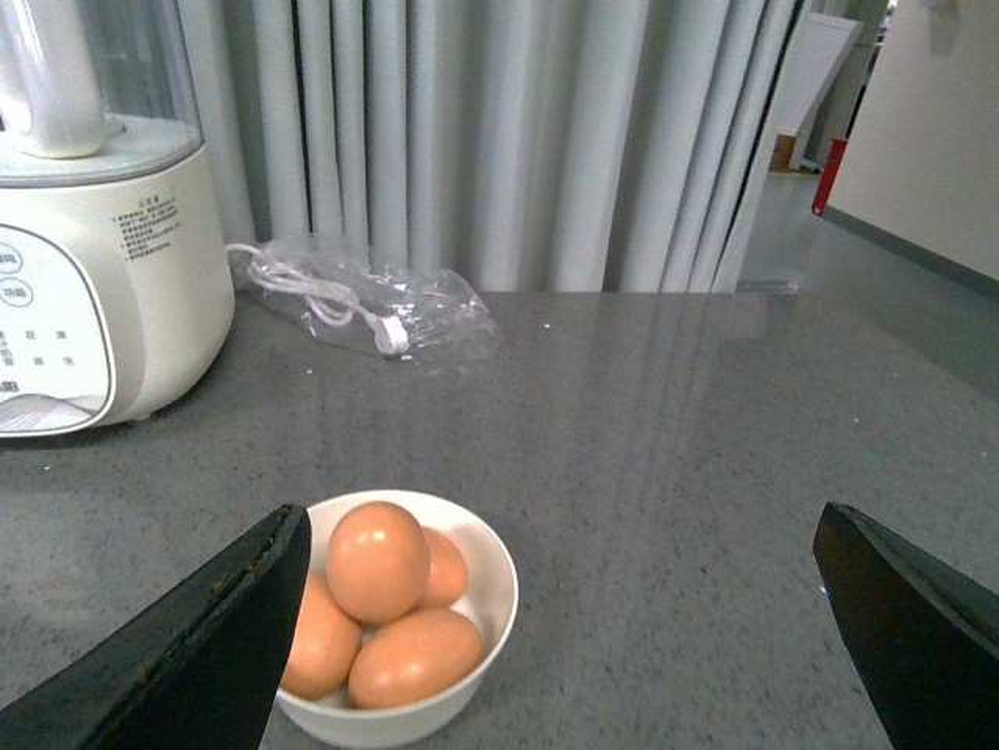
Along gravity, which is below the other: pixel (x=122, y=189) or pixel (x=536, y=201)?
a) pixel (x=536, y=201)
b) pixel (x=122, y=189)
a)
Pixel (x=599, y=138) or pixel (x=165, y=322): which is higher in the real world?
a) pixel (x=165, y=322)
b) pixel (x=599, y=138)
b)
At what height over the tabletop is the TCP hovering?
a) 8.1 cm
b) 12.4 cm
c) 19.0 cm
c)
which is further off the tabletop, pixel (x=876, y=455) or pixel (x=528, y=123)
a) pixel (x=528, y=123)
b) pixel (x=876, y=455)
a)
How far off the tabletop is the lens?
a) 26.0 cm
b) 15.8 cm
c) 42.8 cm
a)
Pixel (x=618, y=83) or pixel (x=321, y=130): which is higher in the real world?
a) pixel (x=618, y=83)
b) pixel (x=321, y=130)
a)
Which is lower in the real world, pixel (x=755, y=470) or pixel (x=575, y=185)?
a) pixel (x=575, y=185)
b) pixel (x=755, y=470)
b)
